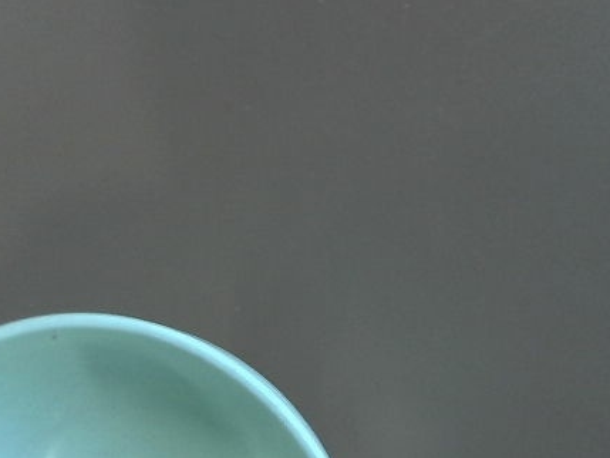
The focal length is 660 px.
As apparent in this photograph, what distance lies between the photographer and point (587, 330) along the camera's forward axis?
7.73 inches

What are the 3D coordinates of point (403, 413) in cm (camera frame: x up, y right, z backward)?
(-6.0, 3.2, -21.4)

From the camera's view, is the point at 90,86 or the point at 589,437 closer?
the point at 589,437

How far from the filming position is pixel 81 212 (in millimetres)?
250

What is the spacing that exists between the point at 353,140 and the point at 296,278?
0.050 metres

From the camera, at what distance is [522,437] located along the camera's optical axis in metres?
0.203

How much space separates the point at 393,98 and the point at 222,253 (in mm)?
79

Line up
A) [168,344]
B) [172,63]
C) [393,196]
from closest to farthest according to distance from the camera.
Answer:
[168,344] < [393,196] < [172,63]

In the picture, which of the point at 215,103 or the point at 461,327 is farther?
the point at 215,103

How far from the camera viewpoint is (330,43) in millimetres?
219

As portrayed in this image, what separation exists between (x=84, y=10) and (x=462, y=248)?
0.537 ft

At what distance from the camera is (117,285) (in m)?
0.246

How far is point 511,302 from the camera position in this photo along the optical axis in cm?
20.3

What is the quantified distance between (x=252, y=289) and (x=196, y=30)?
9.3cm

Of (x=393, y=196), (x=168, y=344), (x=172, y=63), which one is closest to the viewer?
(x=168, y=344)

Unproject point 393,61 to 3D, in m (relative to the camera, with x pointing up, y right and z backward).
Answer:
(0.054, 0.028, -0.212)

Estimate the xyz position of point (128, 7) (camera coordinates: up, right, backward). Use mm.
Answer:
(81, -64, -242)

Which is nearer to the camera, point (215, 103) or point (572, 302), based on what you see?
point (572, 302)

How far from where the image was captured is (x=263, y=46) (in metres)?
0.226

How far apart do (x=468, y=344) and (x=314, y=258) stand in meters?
0.057

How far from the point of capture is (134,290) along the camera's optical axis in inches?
9.62

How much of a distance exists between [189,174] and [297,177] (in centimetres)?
4.1

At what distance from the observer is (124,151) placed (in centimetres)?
24.4
